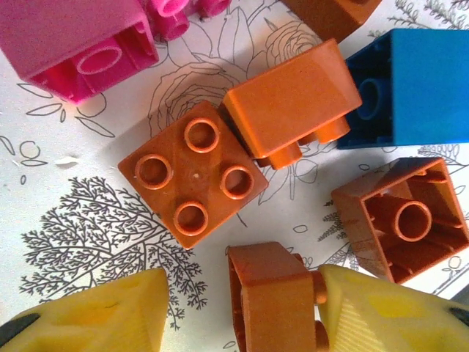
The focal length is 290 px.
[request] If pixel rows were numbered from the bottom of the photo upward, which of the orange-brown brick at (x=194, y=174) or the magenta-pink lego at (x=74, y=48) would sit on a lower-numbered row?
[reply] the orange-brown brick
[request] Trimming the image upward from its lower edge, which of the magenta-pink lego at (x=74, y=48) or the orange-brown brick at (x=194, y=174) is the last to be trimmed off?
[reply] the magenta-pink lego
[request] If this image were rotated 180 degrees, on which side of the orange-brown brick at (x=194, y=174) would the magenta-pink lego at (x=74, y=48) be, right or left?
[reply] right
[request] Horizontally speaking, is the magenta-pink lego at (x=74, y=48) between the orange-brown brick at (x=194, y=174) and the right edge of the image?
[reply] no
